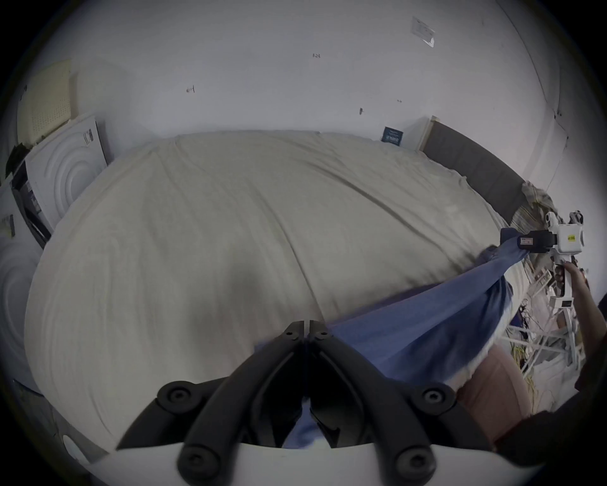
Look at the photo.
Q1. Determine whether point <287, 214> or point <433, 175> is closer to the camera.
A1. point <287, 214>

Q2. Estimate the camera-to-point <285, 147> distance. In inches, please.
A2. 24.0 inches

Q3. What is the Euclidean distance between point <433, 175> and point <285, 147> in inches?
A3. 29.0 inches

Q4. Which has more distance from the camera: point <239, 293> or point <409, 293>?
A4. point <409, 293>

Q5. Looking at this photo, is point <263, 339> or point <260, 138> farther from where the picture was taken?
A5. point <260, 138>

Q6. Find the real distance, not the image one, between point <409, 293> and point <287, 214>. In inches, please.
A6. 10.8 inches

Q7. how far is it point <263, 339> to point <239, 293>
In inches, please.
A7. 2.9 inches

